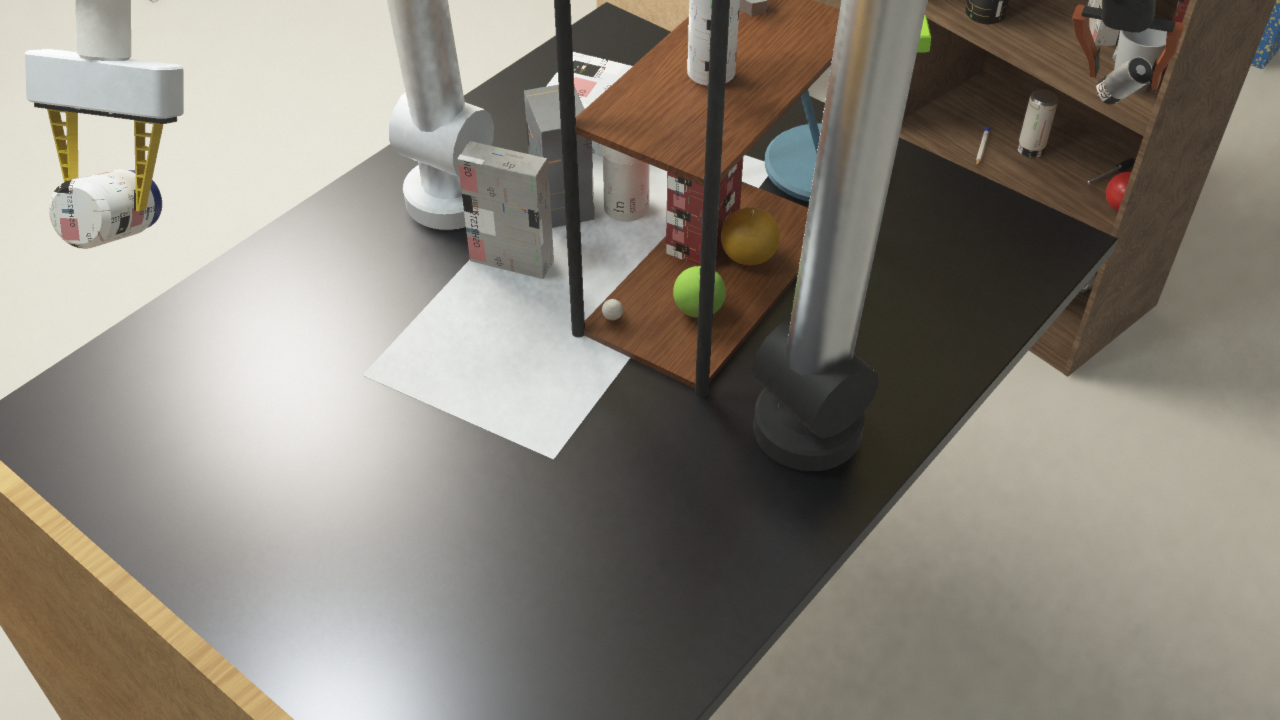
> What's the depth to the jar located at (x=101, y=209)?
1.24 meters.
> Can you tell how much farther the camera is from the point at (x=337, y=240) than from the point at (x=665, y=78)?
0.30 meters.
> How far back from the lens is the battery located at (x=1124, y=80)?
1.51 meters.
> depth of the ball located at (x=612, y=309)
1.66 meters.
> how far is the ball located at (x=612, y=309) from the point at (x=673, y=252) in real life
0.14 meters.
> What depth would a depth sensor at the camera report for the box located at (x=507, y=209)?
1.68 meters.
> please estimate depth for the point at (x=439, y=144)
1.72 meters.
